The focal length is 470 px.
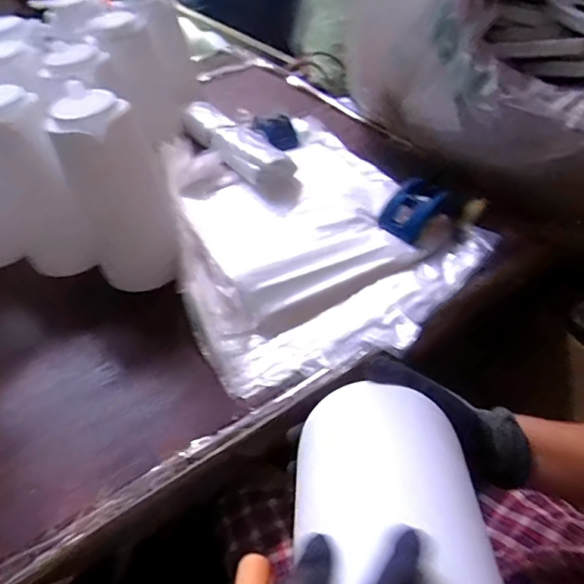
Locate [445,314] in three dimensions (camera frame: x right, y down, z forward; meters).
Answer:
(0.219, 0.031, 0.677)

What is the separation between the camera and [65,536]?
0.433 meters

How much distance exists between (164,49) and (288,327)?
0.550 meters

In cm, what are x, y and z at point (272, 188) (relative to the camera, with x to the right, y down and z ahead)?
(-3.1, -16.3, 73.0)

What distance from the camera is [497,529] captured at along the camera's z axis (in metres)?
0.539

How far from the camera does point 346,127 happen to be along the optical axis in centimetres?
99.2

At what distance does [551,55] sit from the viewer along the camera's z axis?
74.7 centimetres

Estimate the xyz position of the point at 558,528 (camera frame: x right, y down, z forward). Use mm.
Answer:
(288, 256, 521)

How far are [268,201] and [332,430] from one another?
0.448 meters

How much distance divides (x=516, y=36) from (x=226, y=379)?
74.4cm

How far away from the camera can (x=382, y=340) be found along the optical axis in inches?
22.30

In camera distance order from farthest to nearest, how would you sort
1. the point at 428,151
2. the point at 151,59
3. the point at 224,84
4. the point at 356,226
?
the point at 224,84, the point at 428,151, the point at 151,59, the point at 356,226

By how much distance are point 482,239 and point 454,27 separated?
0.974 feet

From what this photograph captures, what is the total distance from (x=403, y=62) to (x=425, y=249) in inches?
14.70

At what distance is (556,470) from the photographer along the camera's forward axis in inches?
15.62

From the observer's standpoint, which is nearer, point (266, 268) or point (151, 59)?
point (266, 268)

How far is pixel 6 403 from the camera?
1.778 ft

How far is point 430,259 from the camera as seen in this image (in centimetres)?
65.9

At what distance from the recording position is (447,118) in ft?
2.305

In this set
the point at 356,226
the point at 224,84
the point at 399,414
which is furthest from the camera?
the point at 224,84

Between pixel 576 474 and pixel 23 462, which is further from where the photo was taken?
pixel 23 462

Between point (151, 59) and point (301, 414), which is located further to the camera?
point (151, 59)

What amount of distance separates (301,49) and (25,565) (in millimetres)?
2696
